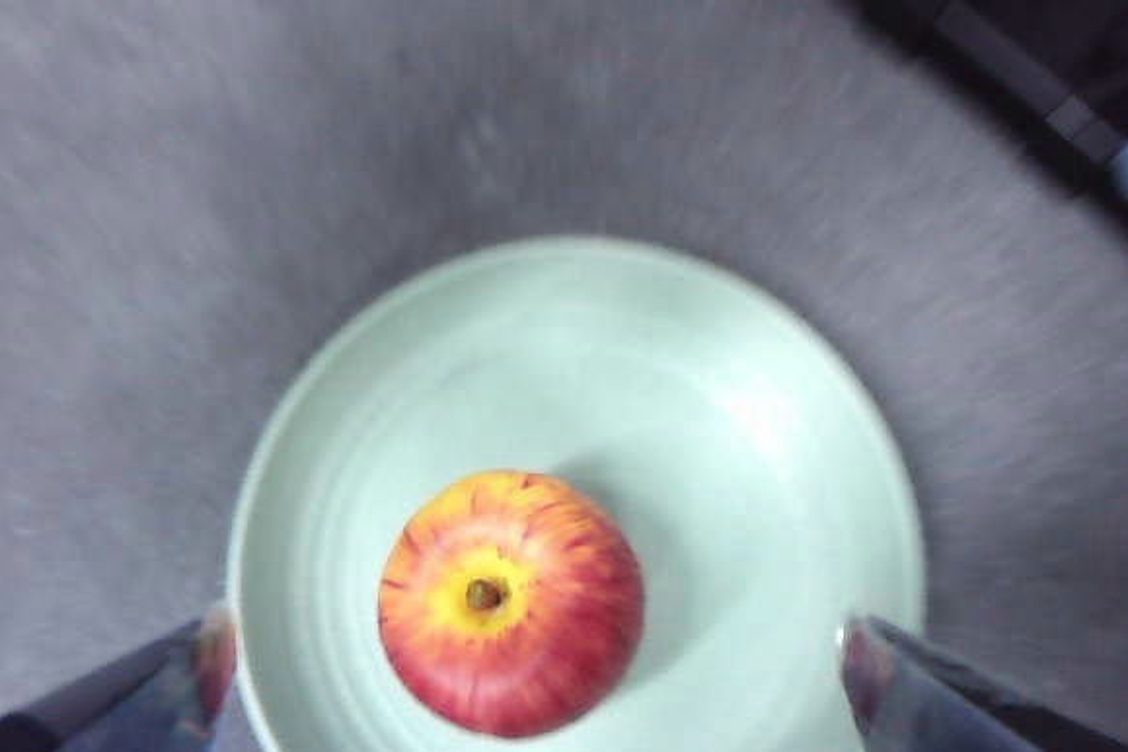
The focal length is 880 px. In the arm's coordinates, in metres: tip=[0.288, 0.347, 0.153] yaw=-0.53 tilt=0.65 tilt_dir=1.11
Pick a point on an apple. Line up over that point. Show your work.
Apple: pixel (513, 593)
Spot straight below the gripper: (555, 661)
Offset right in the picture ~ -0.010 m
Offset up in the picture ~ 0.016 m
Picture right, in the arm's axes = (cos(yaw), sin(yaw)) = (cos(-0.53), sin(-0.53)) = (0.863, -0.506)
Picture up, in the arm's axes = (-sin(yaw), cos(yaw)) = (0.506, 0.863)
Move = offset right * picture right + offset up * picture up = -0.010 * (0.863, -0.506) + 0.016 * (0.506, 0.863) = (-0.001, 0.019) m
New position = tip + move = (0.288, 0.347) + (-0.001, 0.019) = (0.287, 0.366) m
Distance to move = sqrt((-0.001)**2 + 0.019**2) = 0.019 m
Already lined up (within 0.02 m)? 0.019 < 0.02, so yes
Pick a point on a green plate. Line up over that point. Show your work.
Green plate: pixel (630, 371)
Spot straight below the gripper: (555, 661)
Offset right in the picture ~ 0.022 m
Offset up in the picture ~ 0.094 m
Picture right, in the arm's axes = (cos(yaw), sin(yaw)) = (cos(-0.53), sin(-0.53)) = (0.863, -0.506)
Picture up, in the arm's axes = (-sin(yaw), cos(yaw)) = (0.506, 0.863)
Move = offset right * picture right + offset up * picture up = 0.022 * (0.863, -0.506) + 0.094 * (0.506, 0.863) = (0.067, 0.070) m
New position = tip + move = (0.288, 0.347) + (0.067, 0.070) = (0.355, 0.417) m
Distance to move = sqrt(0.067**2 + 0.070**2) = 0.097 m
Already lined up (within 0.02 m)? 0.097 >= 0.02, so no
